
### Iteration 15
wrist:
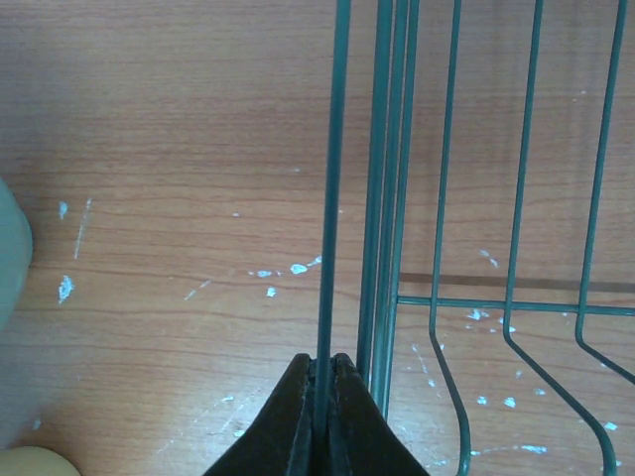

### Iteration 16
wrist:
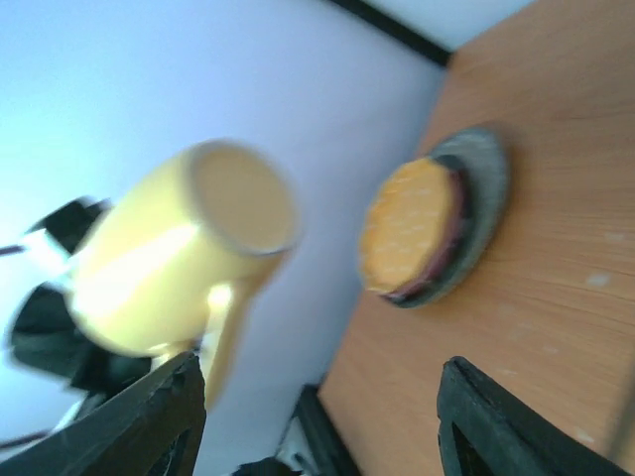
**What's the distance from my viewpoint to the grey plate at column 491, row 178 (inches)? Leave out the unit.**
18.6

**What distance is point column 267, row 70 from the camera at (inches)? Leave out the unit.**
28.5

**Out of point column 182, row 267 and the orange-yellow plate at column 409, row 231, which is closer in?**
point column 182, row 267

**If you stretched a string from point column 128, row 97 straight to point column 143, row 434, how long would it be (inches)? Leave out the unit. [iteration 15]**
6.3


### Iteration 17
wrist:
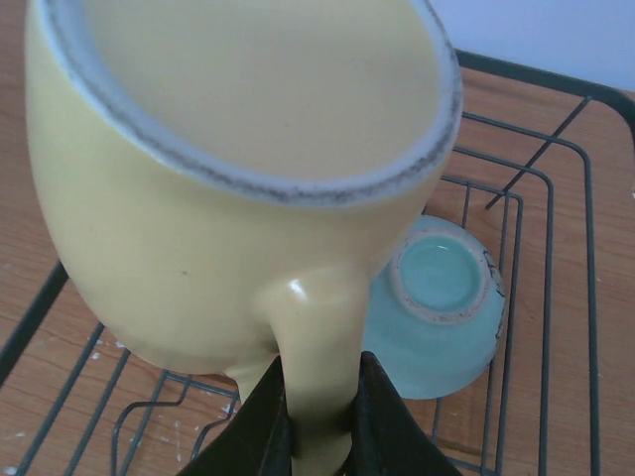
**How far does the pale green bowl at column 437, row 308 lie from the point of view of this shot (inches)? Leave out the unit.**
7.8

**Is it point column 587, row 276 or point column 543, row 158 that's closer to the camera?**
point column 587, row 276

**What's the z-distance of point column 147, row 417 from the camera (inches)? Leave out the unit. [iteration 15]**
7.4

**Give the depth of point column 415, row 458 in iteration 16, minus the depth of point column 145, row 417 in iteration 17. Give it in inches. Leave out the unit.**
7.9


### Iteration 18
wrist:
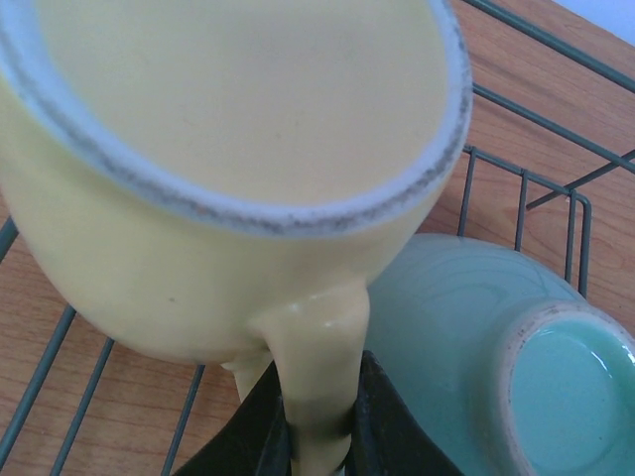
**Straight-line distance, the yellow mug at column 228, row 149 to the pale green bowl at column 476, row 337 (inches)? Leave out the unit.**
3.3


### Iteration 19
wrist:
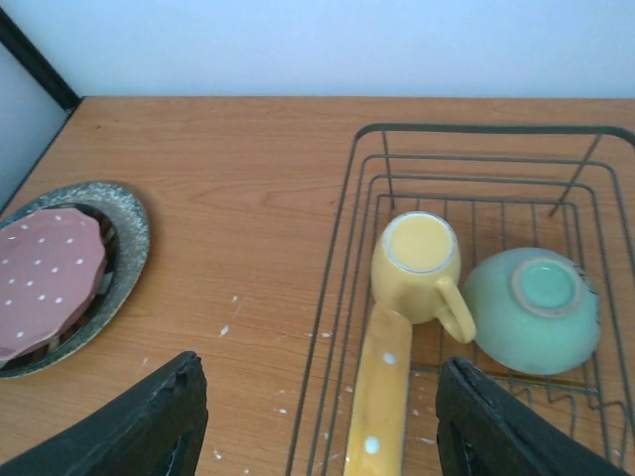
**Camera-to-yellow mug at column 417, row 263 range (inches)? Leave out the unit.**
11.9


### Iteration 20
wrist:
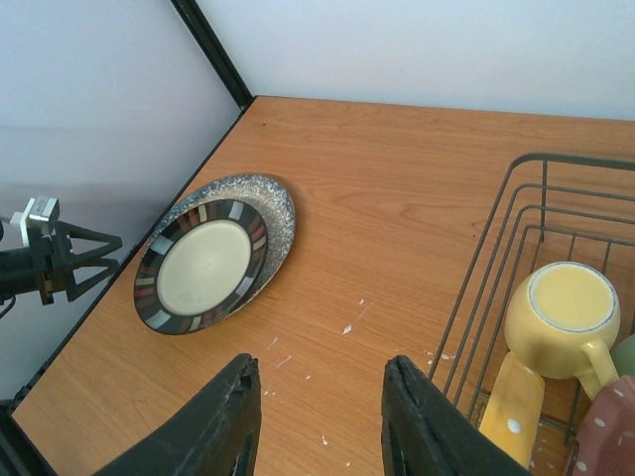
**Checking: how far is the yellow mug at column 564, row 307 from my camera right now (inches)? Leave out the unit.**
11.0

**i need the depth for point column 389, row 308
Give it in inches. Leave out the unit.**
18.0

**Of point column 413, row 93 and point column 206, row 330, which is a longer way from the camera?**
point column 413, row 93

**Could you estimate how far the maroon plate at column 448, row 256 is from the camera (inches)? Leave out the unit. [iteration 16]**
18.0

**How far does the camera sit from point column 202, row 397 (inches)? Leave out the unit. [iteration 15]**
7.3

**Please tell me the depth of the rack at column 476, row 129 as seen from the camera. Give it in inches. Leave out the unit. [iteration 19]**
14.7

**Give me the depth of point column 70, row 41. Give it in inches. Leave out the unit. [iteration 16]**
25.2

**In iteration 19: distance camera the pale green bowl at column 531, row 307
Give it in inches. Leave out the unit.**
12.1

